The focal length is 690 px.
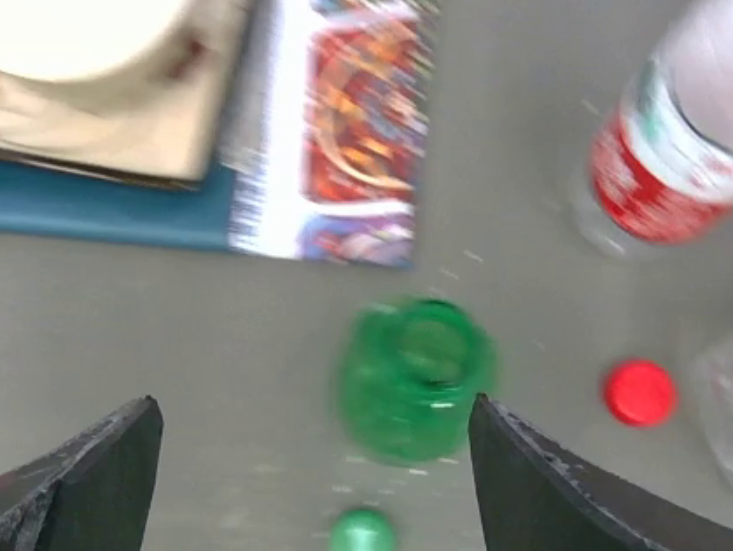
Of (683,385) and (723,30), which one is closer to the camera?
(723,30)

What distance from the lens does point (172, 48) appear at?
0.338 m

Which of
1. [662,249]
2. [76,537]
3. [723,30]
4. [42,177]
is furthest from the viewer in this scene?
[42,177]

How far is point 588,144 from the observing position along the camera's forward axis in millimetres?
384

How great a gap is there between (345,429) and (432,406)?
0.138 m

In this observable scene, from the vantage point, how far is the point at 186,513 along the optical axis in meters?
0.324

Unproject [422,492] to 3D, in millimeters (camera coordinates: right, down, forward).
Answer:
(27, 105, 329)

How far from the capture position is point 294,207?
1.192 ft

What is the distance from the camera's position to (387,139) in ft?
1.217

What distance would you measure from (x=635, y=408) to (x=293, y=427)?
0.546 ft

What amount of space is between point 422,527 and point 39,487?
0.261m

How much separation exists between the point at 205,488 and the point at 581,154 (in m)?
0.264

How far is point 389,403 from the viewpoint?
0.214m

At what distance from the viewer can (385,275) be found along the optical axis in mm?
360

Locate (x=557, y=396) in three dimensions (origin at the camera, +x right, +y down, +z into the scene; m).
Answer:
(0.095, 0.060, 0.343)

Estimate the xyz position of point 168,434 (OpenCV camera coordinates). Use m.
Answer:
(-0.099, 0.080, 0.335)

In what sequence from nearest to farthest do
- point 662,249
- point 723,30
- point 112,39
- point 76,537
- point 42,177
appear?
1. point 76,537
2. point 723,30
3. point 112,39
4. point 662,249
5. point 42,177

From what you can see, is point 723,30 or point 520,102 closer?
point 723,30

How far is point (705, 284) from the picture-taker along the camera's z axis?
36.1 centimetres

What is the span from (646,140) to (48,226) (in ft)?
0.954

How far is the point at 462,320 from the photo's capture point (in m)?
0.196

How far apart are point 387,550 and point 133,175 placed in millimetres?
225

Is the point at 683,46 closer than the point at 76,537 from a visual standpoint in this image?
No
